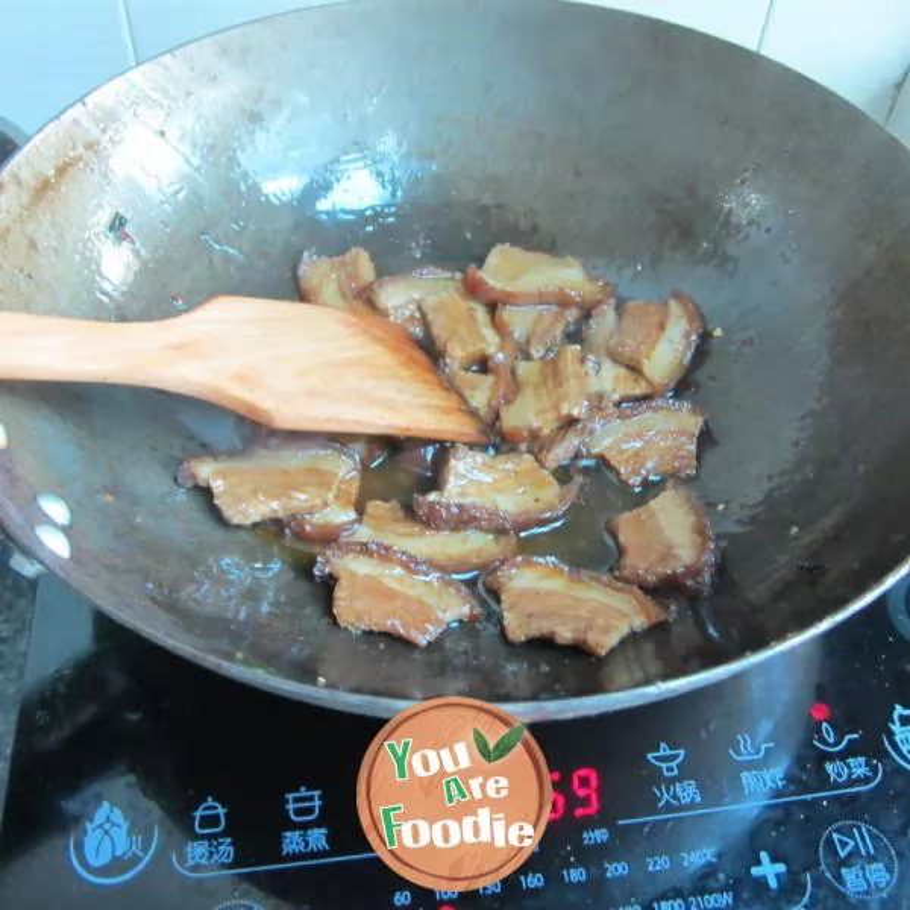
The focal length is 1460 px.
the braised pork belly piece at pixel (279, 483) observed depth (metres): 0.509
the spot at (681, 733) → the braised pork belly piece at pixel (279, 483) length (metres): 0.162
point-to-point distance the spot at (658, 631)–the spot at (868, 3) (metres): 0.283
